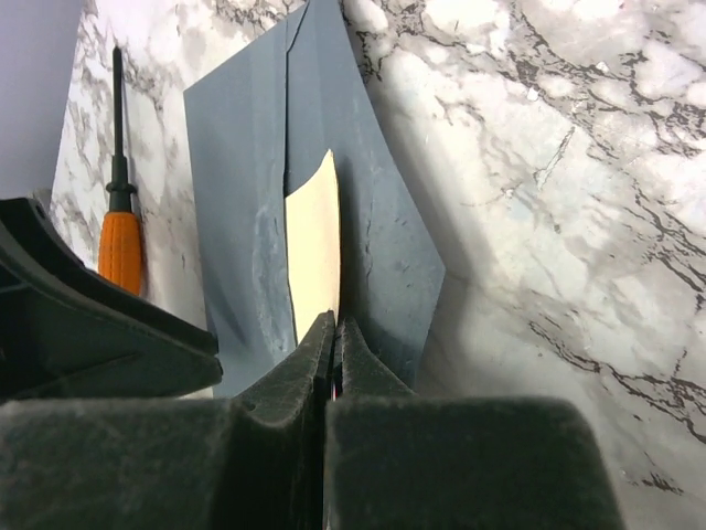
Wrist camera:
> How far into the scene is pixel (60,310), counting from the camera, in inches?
about 6.6 inches
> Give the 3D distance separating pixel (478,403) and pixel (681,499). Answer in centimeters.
about 10.7 centimeters
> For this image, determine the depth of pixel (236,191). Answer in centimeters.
about 21.7 centimeters
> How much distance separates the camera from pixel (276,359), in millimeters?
about 201 millimeters
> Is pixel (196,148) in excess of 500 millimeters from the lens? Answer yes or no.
no
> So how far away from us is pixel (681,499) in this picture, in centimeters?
about 10.3 centimeters
